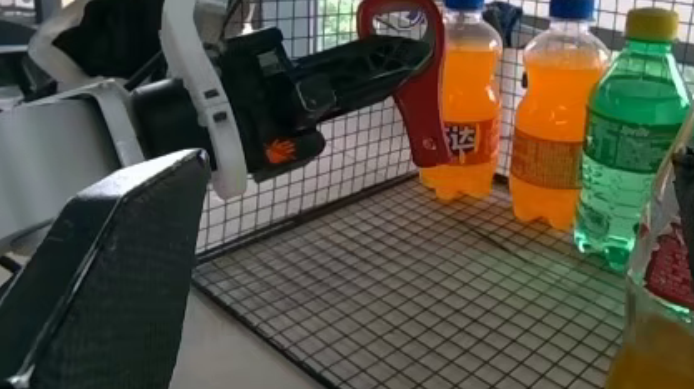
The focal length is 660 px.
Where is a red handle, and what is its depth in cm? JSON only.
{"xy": [418, 100], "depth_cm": 34.2}
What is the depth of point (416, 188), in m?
0.519
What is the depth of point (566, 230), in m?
0.442
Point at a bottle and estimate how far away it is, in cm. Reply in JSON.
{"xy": [639, 102], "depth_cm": 37.0}
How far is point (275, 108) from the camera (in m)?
0.283
